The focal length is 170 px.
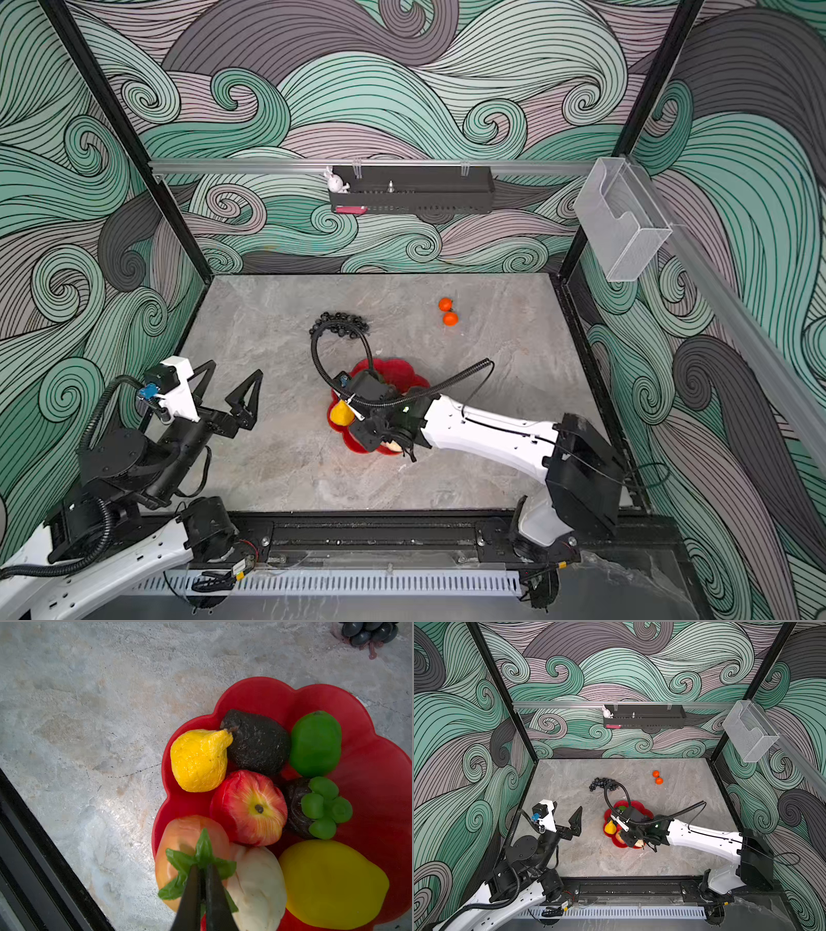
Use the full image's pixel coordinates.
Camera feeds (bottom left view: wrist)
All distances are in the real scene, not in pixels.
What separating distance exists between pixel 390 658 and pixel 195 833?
1.109 ft

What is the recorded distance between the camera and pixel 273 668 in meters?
0.231

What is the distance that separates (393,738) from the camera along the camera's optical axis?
22.5 cm

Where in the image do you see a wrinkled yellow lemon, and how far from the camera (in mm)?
(198, 761), 137 mm

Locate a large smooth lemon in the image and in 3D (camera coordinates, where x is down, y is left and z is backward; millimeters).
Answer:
[330,884], at (80, -99, -141)

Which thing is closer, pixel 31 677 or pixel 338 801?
pixel 338 801

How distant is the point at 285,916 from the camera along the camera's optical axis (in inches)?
6.88

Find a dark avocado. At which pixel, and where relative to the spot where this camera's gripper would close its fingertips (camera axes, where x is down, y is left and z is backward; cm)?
(256, 742), offset (-7.8, -4.9, -6.4)

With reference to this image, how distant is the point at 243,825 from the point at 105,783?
17.3 centimetres

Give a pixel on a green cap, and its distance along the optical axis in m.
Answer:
[323, 806], 0.152 m

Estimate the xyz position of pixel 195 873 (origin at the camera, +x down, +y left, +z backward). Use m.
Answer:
(0.043, 0.005, -0.083)

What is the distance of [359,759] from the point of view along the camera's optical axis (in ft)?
0.616

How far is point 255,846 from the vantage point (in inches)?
5.98

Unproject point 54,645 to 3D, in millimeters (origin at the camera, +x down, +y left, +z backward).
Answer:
(-165, 206, -228)

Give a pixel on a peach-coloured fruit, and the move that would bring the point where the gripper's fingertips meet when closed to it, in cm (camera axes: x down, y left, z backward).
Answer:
[181, 838], offset (-1.3, 1.2, -1.2)

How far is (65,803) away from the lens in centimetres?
20.9

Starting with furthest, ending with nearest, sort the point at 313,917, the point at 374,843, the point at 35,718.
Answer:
the point at 35,718, the point at 374,843, the point at 313,917

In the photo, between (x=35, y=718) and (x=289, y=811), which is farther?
(x=35, y=718)

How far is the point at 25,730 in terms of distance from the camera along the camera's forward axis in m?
0.217

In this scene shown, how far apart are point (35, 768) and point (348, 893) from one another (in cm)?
34.4

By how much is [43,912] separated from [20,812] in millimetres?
111

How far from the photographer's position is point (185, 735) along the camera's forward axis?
0.480 ft

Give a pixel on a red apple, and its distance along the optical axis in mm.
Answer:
[248,809], 144 mm
